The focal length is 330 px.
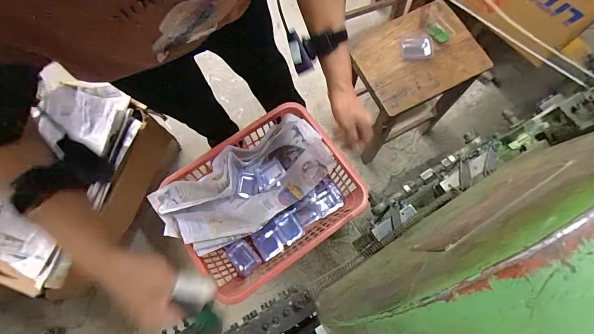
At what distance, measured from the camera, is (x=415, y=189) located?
67.7cm

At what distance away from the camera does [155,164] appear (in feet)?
4.174

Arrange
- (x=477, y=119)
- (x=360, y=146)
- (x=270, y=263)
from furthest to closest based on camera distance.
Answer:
(x=477, y=119) > (x=270, y=263) > (x=360, y=146)

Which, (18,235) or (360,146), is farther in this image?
(18,235)

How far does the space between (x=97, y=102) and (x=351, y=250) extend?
102.7cm

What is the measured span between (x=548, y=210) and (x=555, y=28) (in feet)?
3.550

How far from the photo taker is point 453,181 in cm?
52.7

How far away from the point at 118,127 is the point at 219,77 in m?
0.527

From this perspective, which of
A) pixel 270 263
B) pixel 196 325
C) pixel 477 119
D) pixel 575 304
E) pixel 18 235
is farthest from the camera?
pixel 477 119

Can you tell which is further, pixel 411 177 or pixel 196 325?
pixel 411 177

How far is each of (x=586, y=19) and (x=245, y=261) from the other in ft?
3.845

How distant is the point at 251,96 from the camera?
58.78 inches

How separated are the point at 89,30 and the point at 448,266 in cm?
58.6

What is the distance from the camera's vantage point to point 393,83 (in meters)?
0.876

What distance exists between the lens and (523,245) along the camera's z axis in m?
0.180

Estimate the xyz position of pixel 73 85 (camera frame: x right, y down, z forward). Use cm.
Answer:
(-76.9, -27.9, 112.1)

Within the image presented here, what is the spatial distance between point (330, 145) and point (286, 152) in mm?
148

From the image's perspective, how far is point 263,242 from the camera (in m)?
0.960

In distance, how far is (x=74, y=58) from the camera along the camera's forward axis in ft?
1.568

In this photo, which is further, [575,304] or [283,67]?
[283,67]

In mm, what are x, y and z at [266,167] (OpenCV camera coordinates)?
(-93, 2, 1014)

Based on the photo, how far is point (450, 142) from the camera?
140.7 centimetres

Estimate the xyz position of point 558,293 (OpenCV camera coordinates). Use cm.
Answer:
(13.4, 6.5, 16.8)
